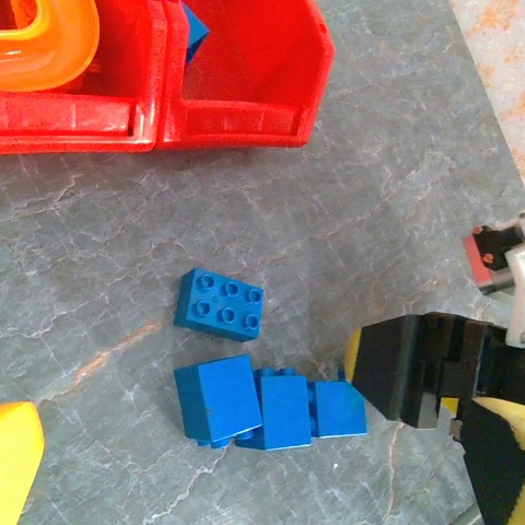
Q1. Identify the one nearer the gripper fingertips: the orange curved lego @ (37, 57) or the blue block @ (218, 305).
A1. Closer one's the blue block.

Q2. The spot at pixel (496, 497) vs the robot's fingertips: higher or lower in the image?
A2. In the image, the spot at pixel (496, 497) appears lower than the robot's fingertips.

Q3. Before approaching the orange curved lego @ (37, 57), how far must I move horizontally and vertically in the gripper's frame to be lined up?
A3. Go 11.0 cm left and 7.2 cm up.

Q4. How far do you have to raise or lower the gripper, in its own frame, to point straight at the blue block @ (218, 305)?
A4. Move the gripper 5.9 cm down.

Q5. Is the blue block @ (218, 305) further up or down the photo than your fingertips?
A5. In the photo, the blue block @ (218, 305) appears further up.

